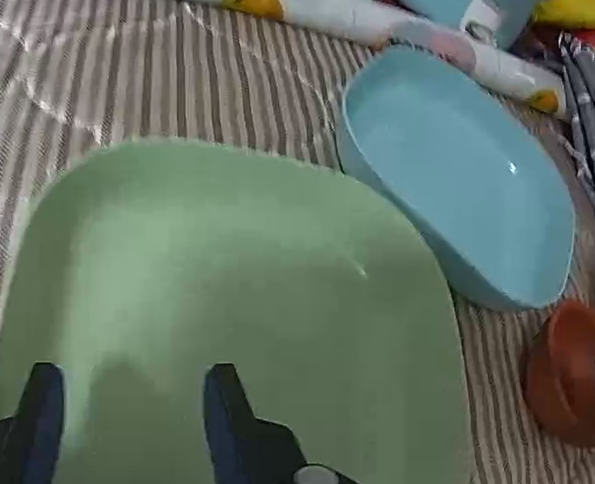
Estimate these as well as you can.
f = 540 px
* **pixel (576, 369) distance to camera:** 24 cm
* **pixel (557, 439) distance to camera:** 23 cm
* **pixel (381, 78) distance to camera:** 28 cm
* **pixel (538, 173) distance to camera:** 29 cm
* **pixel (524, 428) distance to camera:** 22 cm
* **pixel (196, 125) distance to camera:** 22 cm
